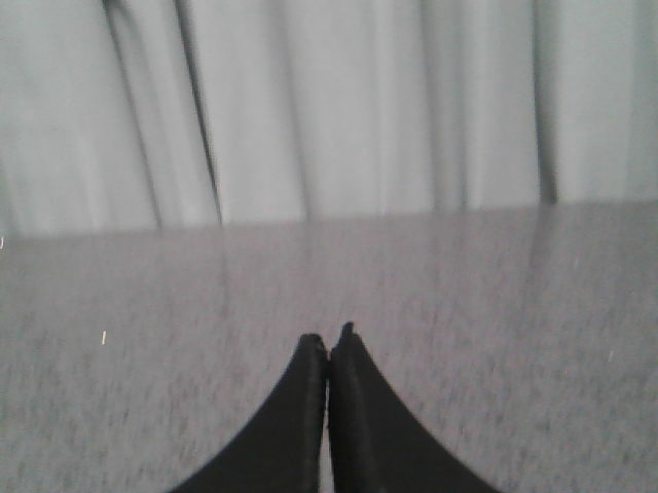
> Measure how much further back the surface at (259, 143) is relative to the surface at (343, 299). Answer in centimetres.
about 19.6 cm
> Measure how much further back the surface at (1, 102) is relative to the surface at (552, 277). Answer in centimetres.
about 15.6 cm
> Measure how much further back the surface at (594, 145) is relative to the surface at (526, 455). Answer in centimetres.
about 39.6 cm
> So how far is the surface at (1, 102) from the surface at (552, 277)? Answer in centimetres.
about 60.9 cm
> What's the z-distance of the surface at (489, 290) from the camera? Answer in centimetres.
about 41.0 cm
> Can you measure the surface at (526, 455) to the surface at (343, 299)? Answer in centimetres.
about 19.5 cm
